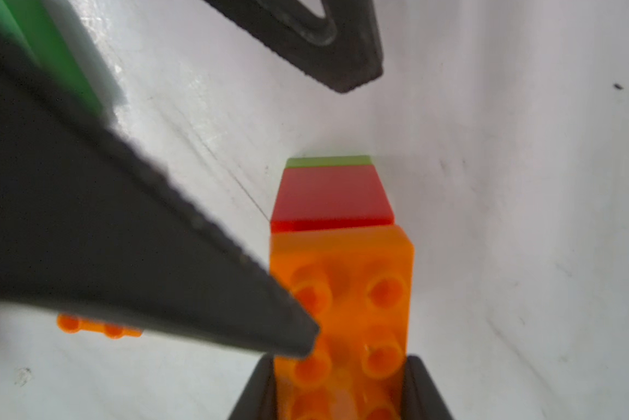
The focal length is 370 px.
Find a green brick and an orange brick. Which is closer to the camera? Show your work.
Green brick: pixel (336, 160), depth ≈ 13.6 cm
Orange brick: pixel (344, 270), depth ≈ 7.7 cm
Depths: 7.7 < 13.6
Closer: orange brick
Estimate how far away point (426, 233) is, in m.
0.148
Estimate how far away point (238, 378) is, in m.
0.166
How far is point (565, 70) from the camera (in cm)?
13.1
